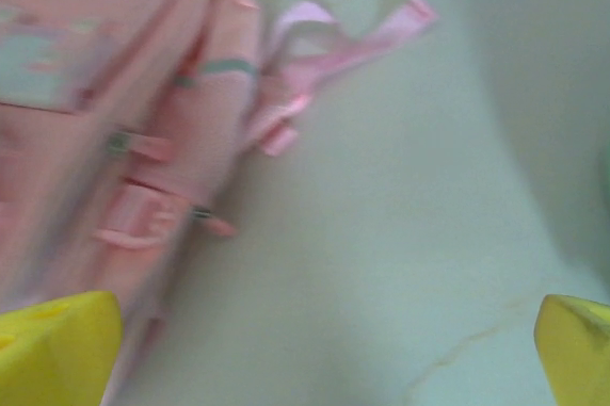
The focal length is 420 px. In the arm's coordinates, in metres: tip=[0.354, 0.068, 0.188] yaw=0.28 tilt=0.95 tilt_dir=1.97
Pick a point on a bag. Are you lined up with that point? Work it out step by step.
Bag: pixel (101, 123)
Spot straight below the gripper: (375, 355)
Gap right in the image ≈ -0.138 m
Gap up in the image ≈ 0.113 m
Image right, in the arm's axes = (cos(yaw), sin(yaw)) = (cos(0.28), sin(0.28)) = (0.961, 0.276)
Image up, in the arm's axes = (-sin(yaw), cos(yaw)) = (-0.276, 0.961)
Move = gap right · image right + gap up · image up = -0.138 · (0.961, 0.276) + 0.113 · (-0.276, 0.961) = (-0.164, 0.071) m
Goal = tip + move = (0.354, 0.068) + (-0.164, 0.071) = (0.190, 0.139) m
Length of the move = √((-0.164)² + 0.071²) = 0.179 m
Lined up (within 0.02 m)? 0.179 ≥ 0.02, so no
